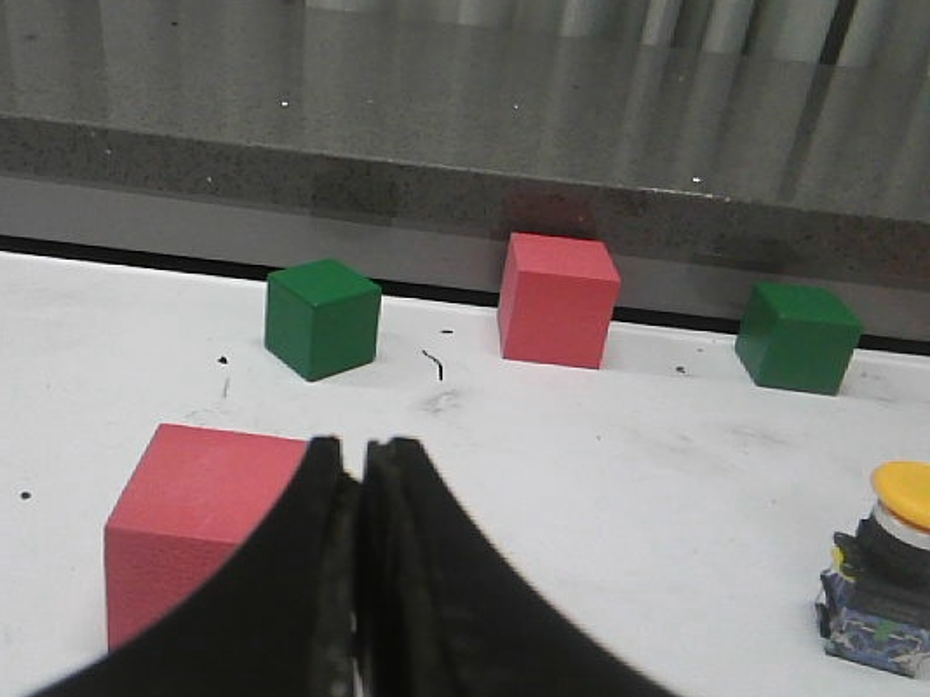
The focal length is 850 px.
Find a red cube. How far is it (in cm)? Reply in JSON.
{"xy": [559, 286], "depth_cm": 49.4}
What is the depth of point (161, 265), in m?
0.59
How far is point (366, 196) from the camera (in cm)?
55.7
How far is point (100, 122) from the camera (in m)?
0.56
